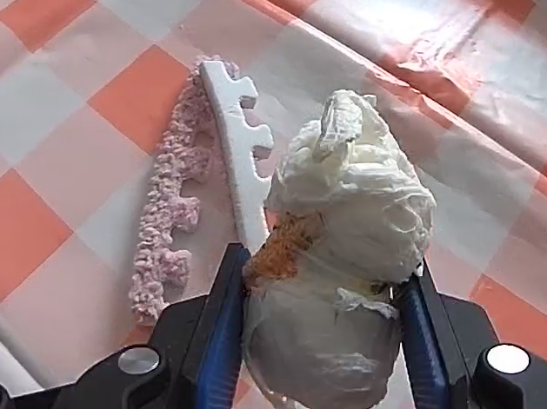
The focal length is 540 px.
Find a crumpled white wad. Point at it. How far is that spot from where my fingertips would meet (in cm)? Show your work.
Where the fingertips would meet: at (322, 268), depth ~ 13.1 cm
Crumpled white wad: at (352, 197), depth ~ 10.3 cm
Forward = object depth - fingertip depth = 10.3 - 13.1 = -2.8 cm
Right of the fingertips ~ 0.6 cm
Down from the fingertips ~ -2.2 cm
Total distance = sqrt(forward**2 + right**2 + down**2) = sqrt((-2.8)**2 + 0.6**2 + (-2.2)**2) = 3.6 cm
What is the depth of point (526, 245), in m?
0.261
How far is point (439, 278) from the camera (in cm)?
25.1
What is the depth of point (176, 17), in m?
0.319
